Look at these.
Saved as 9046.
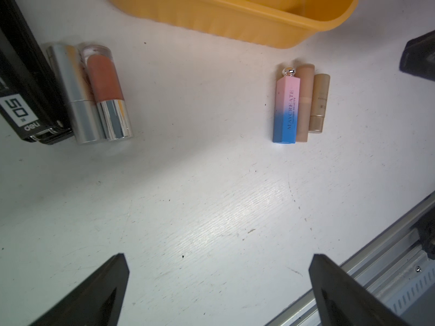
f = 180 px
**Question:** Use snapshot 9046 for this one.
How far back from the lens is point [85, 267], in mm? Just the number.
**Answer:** 184

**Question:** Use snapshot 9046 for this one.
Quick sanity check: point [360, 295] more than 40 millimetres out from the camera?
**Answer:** Yes.

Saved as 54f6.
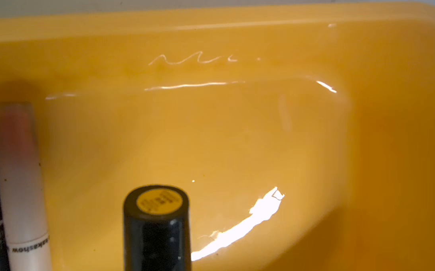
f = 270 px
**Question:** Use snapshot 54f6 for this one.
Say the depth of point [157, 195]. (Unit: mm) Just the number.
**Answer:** 71

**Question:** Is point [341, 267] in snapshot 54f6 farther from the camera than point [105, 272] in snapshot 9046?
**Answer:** Yes.

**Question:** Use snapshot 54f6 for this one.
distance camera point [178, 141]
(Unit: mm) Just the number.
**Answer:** 144

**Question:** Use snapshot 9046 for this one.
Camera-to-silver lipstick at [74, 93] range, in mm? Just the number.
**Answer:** 155

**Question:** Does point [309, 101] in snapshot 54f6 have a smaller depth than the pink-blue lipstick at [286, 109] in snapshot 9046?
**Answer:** Yes.

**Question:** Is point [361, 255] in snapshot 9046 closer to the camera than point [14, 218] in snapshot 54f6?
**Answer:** No.

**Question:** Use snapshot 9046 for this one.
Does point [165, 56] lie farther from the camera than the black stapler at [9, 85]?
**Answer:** Yes.

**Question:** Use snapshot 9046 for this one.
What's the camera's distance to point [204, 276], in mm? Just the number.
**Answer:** 213

